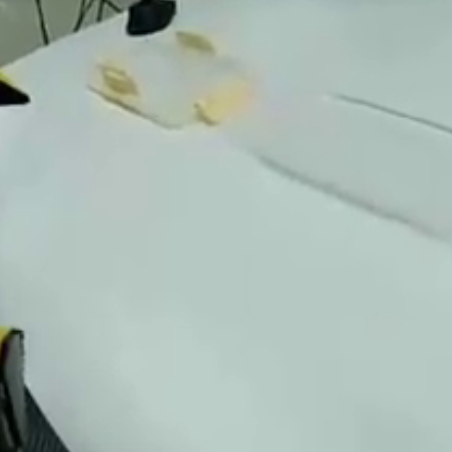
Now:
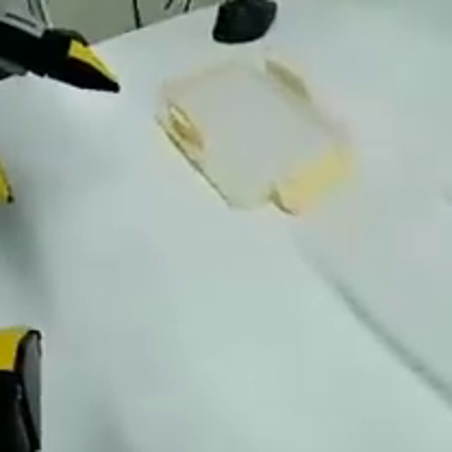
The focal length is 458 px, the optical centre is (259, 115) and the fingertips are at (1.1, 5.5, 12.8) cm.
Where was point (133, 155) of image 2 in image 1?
[71, 116]
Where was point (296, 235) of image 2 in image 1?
[224, 134]
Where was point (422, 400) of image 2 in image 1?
[347, 214]
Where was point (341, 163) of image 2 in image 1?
[250, 88]
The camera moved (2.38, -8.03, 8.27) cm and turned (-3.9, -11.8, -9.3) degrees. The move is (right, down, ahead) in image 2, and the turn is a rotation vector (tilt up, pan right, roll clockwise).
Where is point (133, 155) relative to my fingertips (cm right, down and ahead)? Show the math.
Match in image 1: (71, 116)
Lens distortion: large, but it mostly cancels out here
With the camera's turn undone = (71, 116) rotated by (3.9, 11.8, 9.3) degrees = (178, 64)
Disparity in y = 64 - 155 = -91 px
Pixels from centre = 64 - 115 = -51 px
Depth = (focal length * move down - pixels from centre * move ahead) / disparity = (458 * (-8.03) - (-51) * 8.27) / (-91) = (-3677.74 - (-421.77)) / (-91) = -3255.97 / (-91) = 35.8 cm
Right of the camera ≈ -10.1 cm
Down from the camera ≈ 3.2 cm
From the fingertips = (right, down, depth) - fingertips = (-10.1, 3.2, 35.8) - (1.1, 5.5, 12.8) = (-11.2, -2.3, 23.0) cm
Is that point where the fingertips would close? no
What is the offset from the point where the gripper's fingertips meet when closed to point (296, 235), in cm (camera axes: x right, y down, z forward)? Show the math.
Match in image 1: (224, 134)
Lens distortion: small
With the camera's turn undone = (224, 134) rotated by (3.9, 11.8, 9.3) degrees = (318, 105)
Disparity in y = 105 - 235 = -130 px
Pixels from centre = 105 - 115 = -10 px
Depth = (focal length * move down - pixels from centre * move ahead) / disparity = (458 * (-8.03) - (-10) * 8.27) / (-130) = (-3677.74 - (-82.7)) / (-130) = -3595.04 / (-130) = 27.7 cm
Right of the camera ≈ 2.3 cm
Down from the camera ≈ 7.5 cm
From the fingertips = (right, down, depth) - fingertips = (2.3, 7.5, 27.7) - (1.1, 5.5, 12.8) = (1.2, 2.0, 14.9) cm
Is that point where the fingertips would close? no
